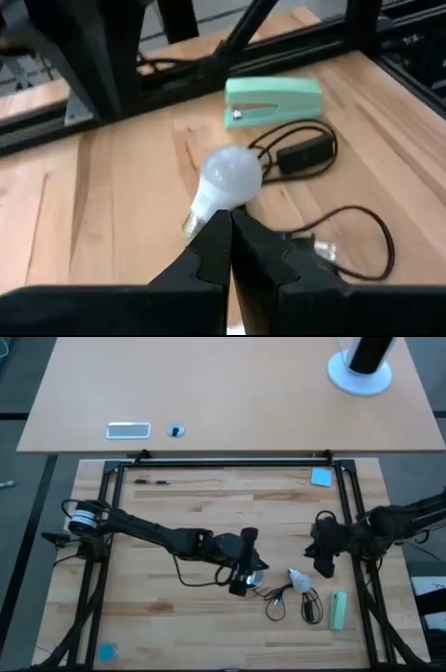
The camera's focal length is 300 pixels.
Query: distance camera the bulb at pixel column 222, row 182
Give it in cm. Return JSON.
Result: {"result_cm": 26.2}
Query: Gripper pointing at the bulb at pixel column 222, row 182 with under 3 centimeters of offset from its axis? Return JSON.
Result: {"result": false}
